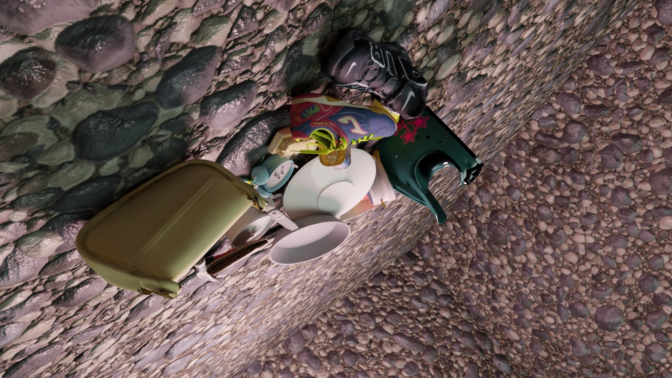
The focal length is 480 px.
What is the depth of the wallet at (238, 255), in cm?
100.7
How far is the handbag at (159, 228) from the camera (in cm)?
70.3
